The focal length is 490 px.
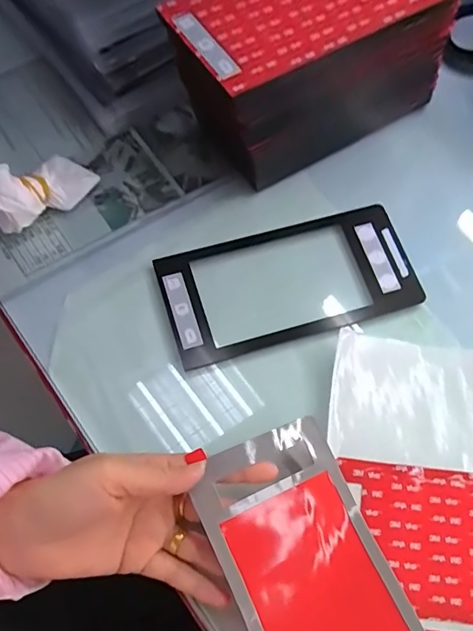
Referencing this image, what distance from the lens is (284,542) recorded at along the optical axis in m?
0.285

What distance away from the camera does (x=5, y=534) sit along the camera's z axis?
0.264 metres

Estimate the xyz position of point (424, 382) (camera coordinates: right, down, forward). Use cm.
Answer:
(14.2, 5.2, 34.8)

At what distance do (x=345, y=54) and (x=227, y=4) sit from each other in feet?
0.302

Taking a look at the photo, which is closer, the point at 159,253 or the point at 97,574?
the point at 97,574

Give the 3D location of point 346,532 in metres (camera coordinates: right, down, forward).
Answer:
(0.074, 0.146, 0.297)

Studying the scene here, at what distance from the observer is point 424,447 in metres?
0.325

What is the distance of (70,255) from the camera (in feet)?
1.433

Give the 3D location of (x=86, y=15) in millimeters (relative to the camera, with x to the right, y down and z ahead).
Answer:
(-106, -214, 446)

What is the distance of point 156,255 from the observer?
1.401 feet

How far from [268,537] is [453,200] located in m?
0.453

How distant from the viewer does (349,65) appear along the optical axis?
1.338 ft

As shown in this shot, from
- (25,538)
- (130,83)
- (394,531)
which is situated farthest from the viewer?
(130,83)

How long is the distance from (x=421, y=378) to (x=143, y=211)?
27.0 centimetres

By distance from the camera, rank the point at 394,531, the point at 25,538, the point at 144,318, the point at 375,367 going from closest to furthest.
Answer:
the point at 25,538 < the point at 394,531 < the point at 375,367 < the point at 144,318

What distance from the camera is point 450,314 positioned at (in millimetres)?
605

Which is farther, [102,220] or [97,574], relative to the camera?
[102,220]

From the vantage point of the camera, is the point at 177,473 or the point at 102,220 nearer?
the point at 177,473

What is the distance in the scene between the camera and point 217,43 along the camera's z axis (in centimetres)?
39.0

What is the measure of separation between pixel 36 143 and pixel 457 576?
484mm

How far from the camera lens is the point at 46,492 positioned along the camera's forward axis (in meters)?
0.261

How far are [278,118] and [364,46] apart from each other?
0.080 metres

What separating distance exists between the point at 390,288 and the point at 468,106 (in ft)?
0.770
